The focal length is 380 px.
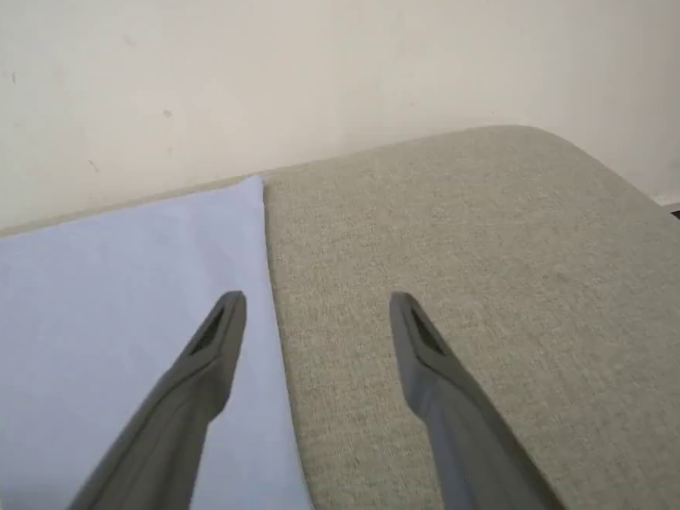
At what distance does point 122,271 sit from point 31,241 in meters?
0.147

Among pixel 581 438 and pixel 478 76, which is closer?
pixel 581 438

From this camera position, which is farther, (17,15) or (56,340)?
(17,15)

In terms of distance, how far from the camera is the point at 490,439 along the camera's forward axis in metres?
0.069

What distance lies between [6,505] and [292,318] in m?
0.178

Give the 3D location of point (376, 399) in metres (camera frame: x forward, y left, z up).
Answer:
(0.205, -0.019, -0.078)

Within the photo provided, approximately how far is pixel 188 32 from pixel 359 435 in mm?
442

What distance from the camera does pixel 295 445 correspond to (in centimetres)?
19.1

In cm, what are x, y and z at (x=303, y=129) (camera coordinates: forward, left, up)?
(51.5, 5.0, 17.0)

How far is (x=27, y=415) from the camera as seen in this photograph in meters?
0.209

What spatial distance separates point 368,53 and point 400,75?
51mm

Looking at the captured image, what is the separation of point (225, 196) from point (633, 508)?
361 mm

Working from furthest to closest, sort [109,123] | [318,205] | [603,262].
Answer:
[109,123] > [318,205] > [603,262]

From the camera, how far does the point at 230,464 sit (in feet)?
0.610

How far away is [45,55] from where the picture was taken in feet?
1.307

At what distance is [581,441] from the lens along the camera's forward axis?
18.7 centimetres

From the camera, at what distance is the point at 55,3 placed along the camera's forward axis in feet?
1.206

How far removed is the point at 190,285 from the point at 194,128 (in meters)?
0.294

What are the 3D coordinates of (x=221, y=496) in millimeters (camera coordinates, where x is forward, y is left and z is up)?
(177, 57, -116)

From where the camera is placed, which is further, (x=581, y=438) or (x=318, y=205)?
(x=318, y=205)

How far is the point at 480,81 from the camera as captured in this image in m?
0.510

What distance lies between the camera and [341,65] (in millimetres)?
465

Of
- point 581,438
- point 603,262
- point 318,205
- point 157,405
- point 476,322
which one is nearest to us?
point 157,405
